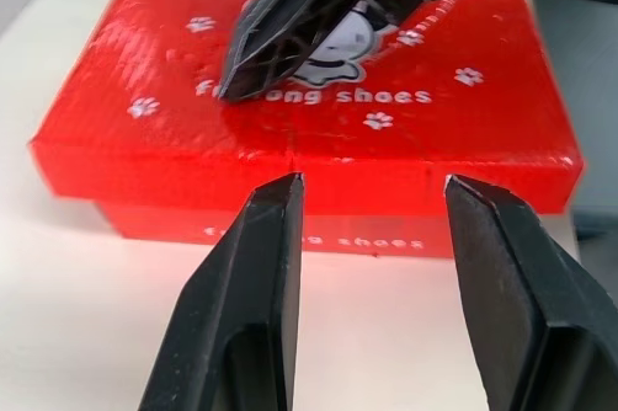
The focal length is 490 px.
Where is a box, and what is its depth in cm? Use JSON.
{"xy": [393, 110], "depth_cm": 19.7}
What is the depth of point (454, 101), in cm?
20.1
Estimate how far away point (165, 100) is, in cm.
19.7
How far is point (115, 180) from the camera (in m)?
0.19
